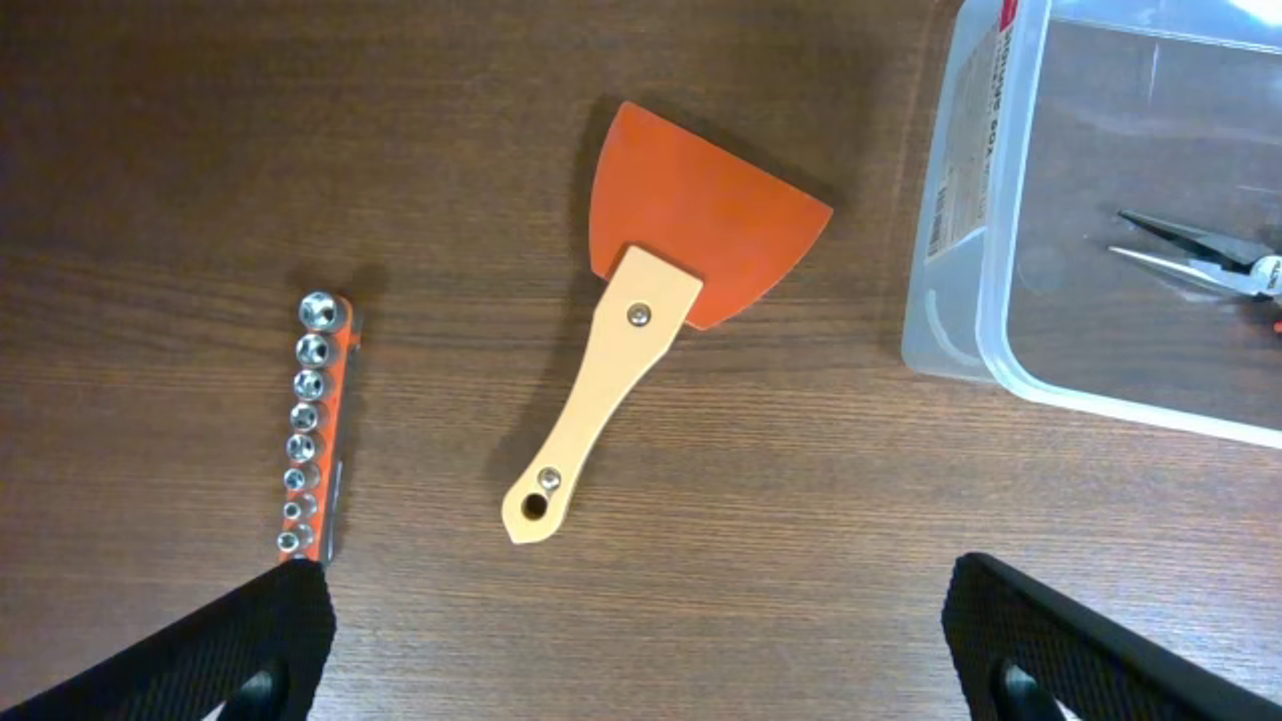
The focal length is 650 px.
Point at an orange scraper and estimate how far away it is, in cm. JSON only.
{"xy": [706, 229], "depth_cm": 26.7}
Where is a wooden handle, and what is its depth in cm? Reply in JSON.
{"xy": [652, 291], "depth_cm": 26.4}
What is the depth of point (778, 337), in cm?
27.7
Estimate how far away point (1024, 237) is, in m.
0.28
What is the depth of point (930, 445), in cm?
27.2
